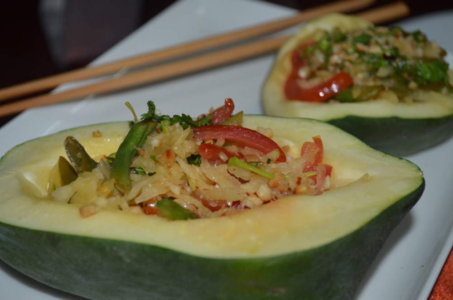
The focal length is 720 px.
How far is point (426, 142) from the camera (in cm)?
40.2
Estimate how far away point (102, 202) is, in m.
0.311
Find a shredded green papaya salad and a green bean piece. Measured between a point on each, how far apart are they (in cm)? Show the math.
Shredded green papaya salad: at (188, 169), depth: about 31.4 cm
Green bean piece: at (130, 152), depth: about 31.8 cm
Difference across the image: about 2.7 cm
Depth difference = 31.8 - 31.4 = 0.4 cm
Distance = sqrt(difference across the image^2 + depth difference^2) = sqrt(2.7^2 + 0.4^2) = 2.7 cm
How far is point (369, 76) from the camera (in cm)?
41.0
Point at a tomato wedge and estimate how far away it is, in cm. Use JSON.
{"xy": [239, 138], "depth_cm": 32.4}
